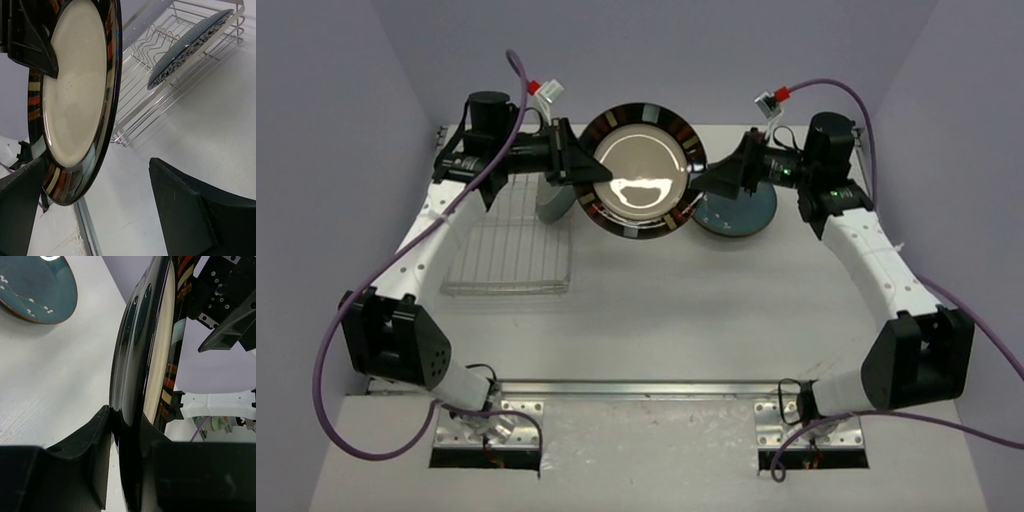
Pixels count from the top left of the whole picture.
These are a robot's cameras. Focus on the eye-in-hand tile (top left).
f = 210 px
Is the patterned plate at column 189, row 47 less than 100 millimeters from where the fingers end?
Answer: No
